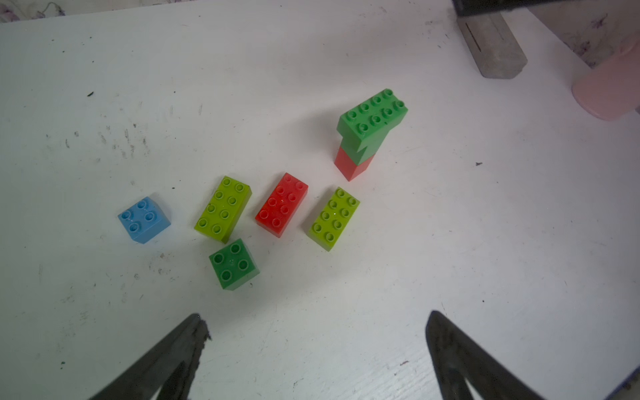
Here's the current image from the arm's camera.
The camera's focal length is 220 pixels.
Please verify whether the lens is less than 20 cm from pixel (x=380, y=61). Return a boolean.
false
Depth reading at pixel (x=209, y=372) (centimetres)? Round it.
20
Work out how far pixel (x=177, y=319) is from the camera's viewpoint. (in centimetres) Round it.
22
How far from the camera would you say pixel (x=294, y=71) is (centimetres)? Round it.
35
